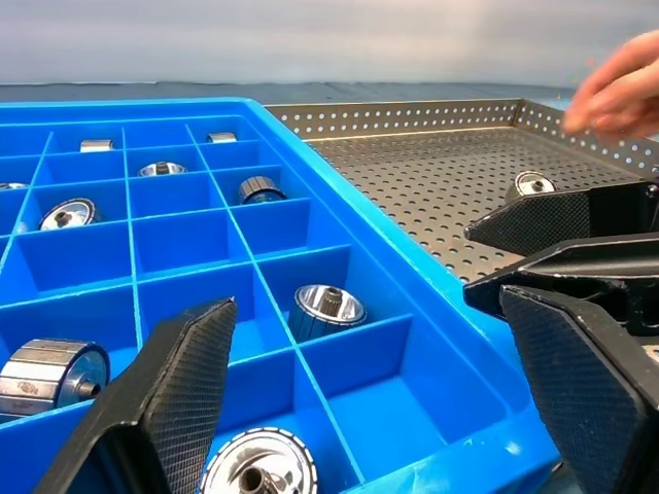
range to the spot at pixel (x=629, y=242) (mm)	102
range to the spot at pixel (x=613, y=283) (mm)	97
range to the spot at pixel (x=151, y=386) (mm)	64
